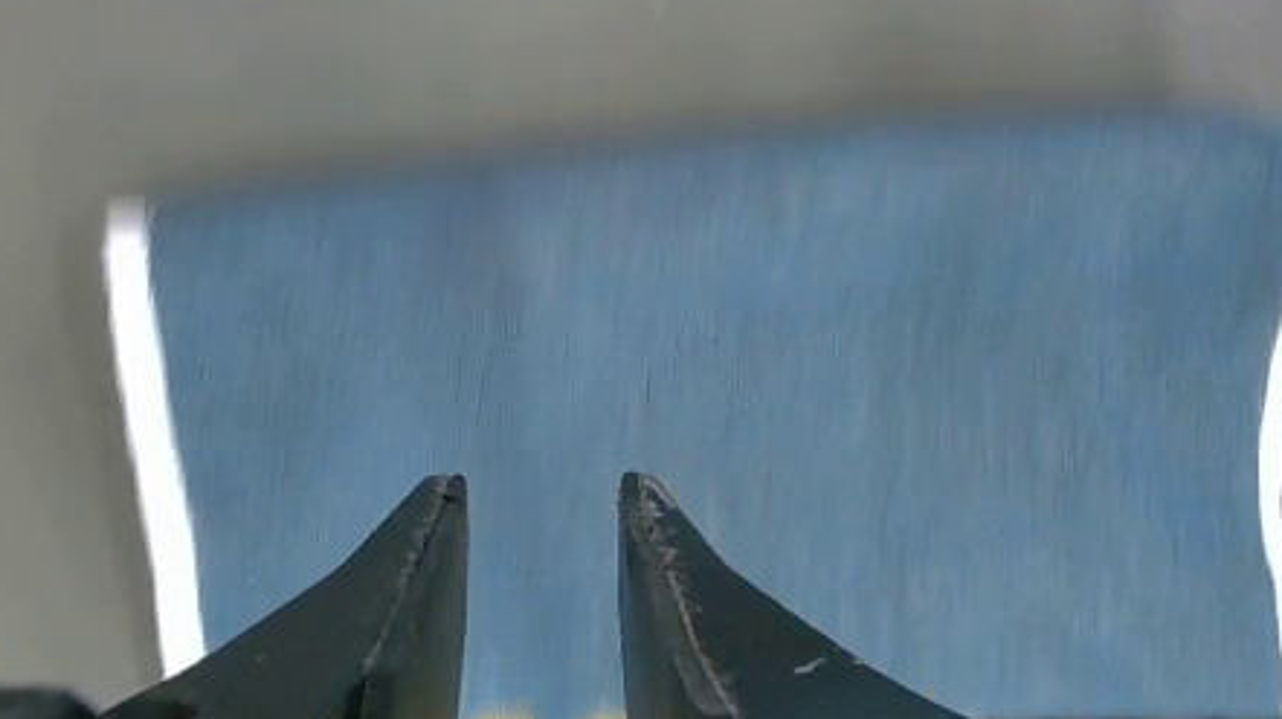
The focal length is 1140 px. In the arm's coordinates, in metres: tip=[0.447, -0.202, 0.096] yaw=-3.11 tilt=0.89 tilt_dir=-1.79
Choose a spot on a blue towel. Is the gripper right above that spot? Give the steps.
Blue towel: pixel (958, 372)
Where the gripper would land: (430, 451)
Error right in the picture ~ 0.120 m
Error up in the picture ~ 0.014 m
Picture right, in the arm's axes = (cos(yaw), sin(yaw)) = (cos(-3.11), sin(-3.11)) = (-1.000, -0.032)
Picture up, in the arm's axes = (-sin(yaw), cos(yaw)) = (0.032, -1.000)
Move = error right * picture right + error up * picture up = 0.120 * (-1.000, -0.032) + 0.014 * (0.032, -1.000) = (-0.120, -0.018) m
New position = tip + move = (0.447, -0.202) + (-0.120, -0.018) = (0.327, -0.220) m
Length of the move = sqrt((-0.120)**2 + (-0.018)**2) = 0.121 m
Lined up (within 0.02 m)? 0.121 >= 0.02, so no
